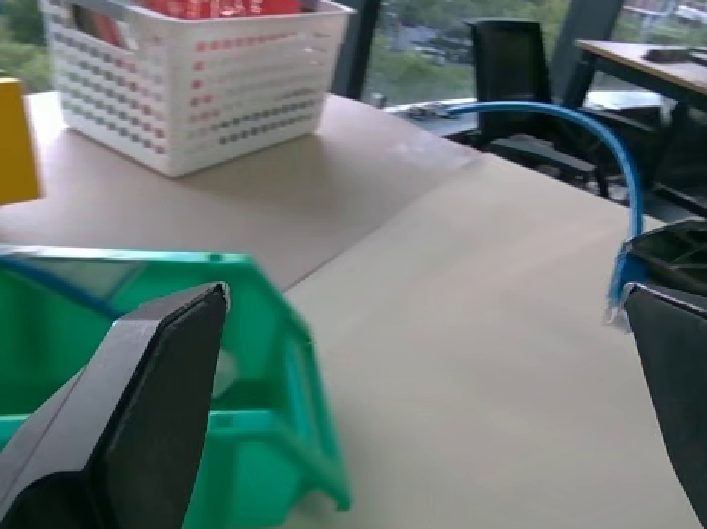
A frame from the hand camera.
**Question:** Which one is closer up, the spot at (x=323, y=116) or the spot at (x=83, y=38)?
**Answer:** The spot at (x=83, y=38)

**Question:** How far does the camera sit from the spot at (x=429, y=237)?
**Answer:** Approx. 53 cm

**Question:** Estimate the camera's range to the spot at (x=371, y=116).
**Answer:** Approx. 77 cm

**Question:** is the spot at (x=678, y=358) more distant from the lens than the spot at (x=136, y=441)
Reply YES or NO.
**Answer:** YES

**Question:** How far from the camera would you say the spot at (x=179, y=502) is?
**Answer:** Approx. 8 cm

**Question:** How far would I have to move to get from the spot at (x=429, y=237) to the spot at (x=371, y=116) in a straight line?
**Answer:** Approx. 30 cm

